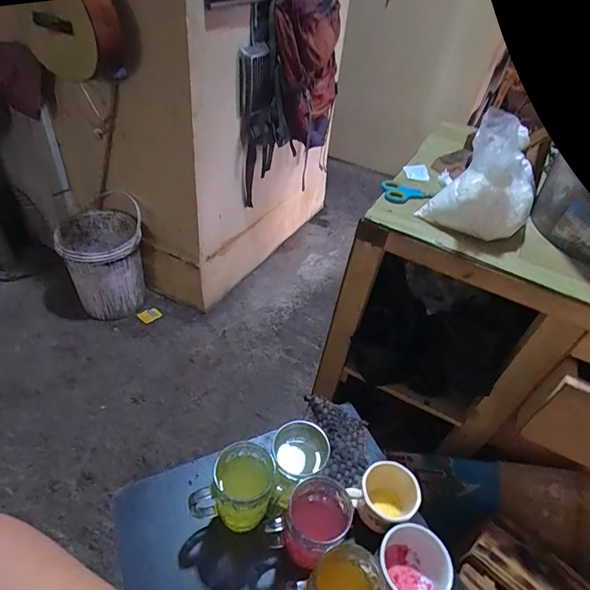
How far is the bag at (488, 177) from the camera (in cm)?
58.7
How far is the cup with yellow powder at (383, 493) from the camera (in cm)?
57.3
